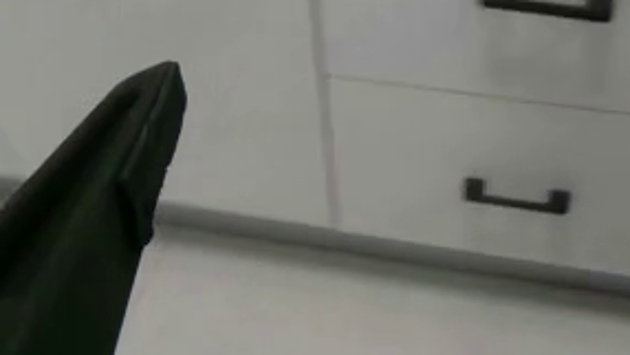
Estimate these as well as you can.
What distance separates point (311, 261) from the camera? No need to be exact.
88 centimeters.
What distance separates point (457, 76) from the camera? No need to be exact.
61 centimeters.
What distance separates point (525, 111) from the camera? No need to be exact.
61 centimeters.
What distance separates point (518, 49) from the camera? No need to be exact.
57 centimeters.
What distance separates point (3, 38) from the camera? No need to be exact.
75 centimeters.
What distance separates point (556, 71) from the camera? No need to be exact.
57 centimeters.
